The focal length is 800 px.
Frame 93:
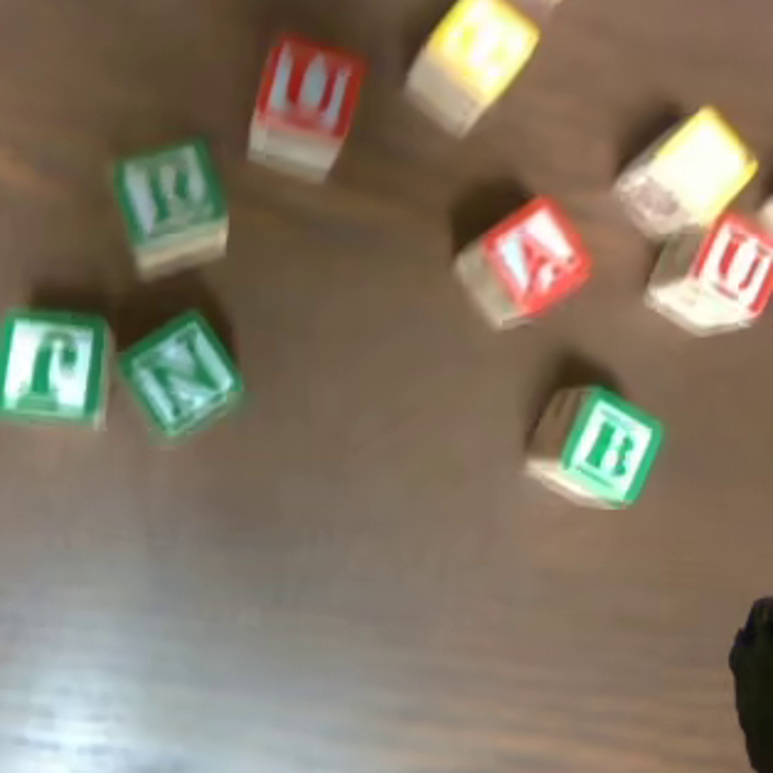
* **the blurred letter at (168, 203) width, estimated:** 30 millimetres
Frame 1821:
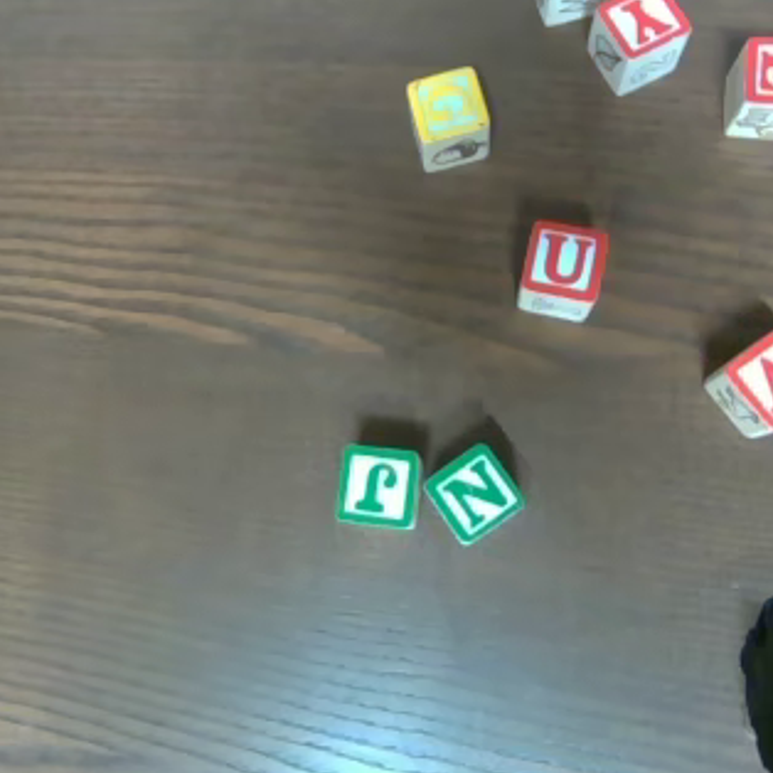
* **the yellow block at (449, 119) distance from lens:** 342 millimetres
